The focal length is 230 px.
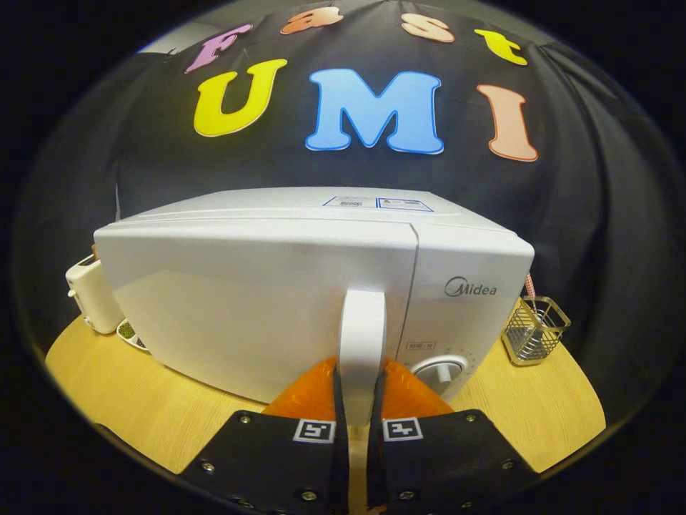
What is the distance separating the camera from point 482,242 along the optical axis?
10.0 cm

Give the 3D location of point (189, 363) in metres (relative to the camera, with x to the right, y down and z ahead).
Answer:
(-0.162, 0.121, 0.179)

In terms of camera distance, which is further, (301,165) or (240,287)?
(301,165)

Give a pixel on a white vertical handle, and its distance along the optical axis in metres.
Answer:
[363,336], 0.102 metres

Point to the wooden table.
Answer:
(131, 408)

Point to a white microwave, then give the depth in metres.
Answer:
(266, 286), 0.119 metres

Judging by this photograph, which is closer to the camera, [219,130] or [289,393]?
[289,393]

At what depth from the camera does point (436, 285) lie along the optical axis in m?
0.110

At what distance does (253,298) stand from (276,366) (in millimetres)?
69

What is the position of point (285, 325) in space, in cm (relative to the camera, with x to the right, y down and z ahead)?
(-3.4, 4.5, 13.0)

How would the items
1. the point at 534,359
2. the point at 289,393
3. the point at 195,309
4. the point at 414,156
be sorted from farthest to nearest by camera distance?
the point at 414,156 → the point at 534,359 → the point at 195,309 → the point at 289,393

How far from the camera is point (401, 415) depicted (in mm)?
73

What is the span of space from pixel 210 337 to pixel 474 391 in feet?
1.052

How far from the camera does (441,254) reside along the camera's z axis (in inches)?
4.03

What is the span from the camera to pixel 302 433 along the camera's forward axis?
58 mm

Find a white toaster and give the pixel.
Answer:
(91, 297)

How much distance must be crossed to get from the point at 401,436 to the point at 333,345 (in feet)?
0.268

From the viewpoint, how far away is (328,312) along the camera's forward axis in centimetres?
12.2

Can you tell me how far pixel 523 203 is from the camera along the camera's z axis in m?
0.467

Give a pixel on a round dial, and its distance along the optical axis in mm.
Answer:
(441, 369), 130 mm

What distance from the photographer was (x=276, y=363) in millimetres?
148

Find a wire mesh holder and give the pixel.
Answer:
(535, 330)

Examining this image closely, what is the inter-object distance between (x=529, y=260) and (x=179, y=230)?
19.9cm
